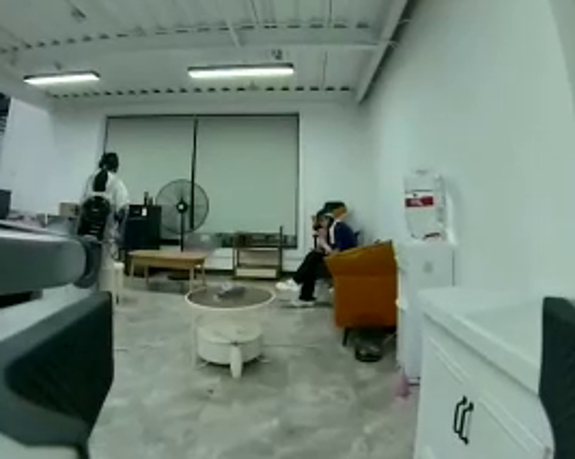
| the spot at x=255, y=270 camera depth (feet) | 15.0 |
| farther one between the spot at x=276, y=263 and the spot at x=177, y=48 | spot at x=276, y=263 |
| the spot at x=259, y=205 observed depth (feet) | 15.1 |
